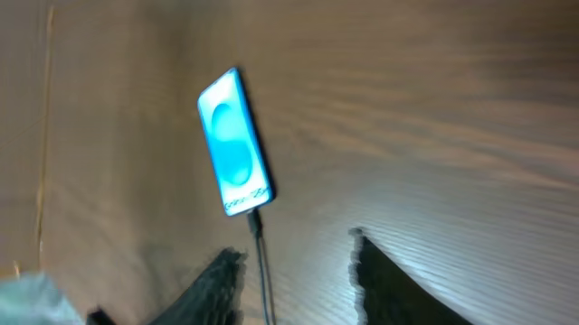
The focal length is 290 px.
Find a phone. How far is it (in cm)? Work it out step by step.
Pixel: (246, 190)
Endpoints: (215, 81), (250, 209)
Span in the image = √((250 − 215)² + (209 − 81)²) = 133 px
True span ≈ 15.8 cm
Distance from the camera = focal length × true span / span in the image = 290 × 15.8 / 133 = 34.5 cm
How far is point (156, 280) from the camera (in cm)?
44.7
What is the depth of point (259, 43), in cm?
32.3
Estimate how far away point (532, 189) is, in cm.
18.9
